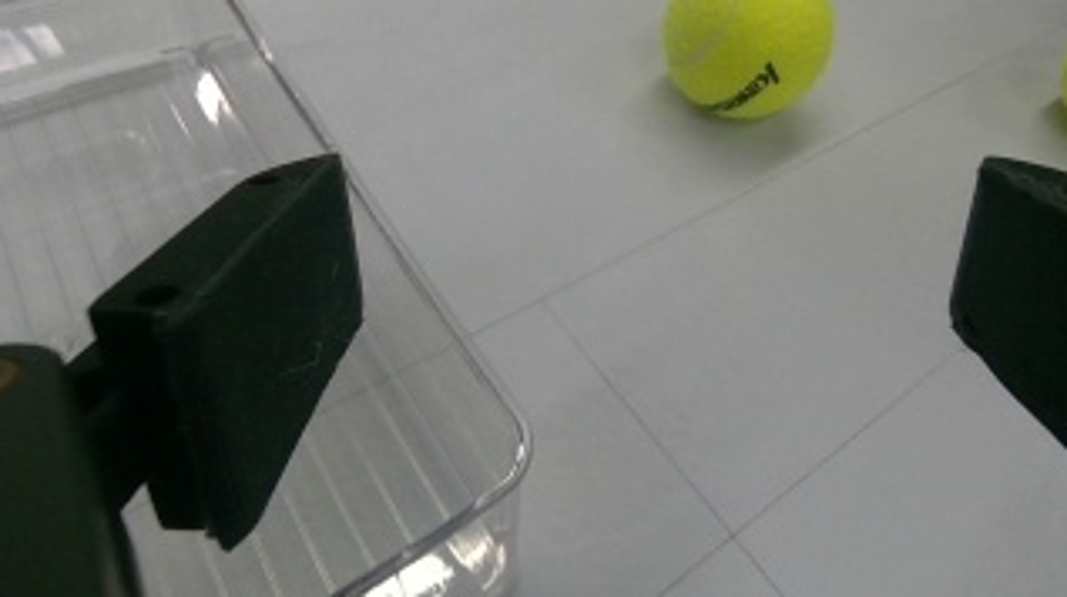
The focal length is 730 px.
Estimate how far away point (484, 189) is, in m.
0.26
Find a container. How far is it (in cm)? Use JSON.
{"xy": [98, 98], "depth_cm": 27.3}
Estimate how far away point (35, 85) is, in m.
0.27
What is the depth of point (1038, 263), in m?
0.08
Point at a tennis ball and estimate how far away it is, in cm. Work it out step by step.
Pixel: (746, 31)
Edges: (662, 30), (830, 30)
Span in pixels = 830 − 662 = 168 px
Actual span ≈ 6.2 cm
Distance from the camera = focal length × actual span ÷ span in pixels = 730 × 6.2 ÷ 168 = 26.9 cm
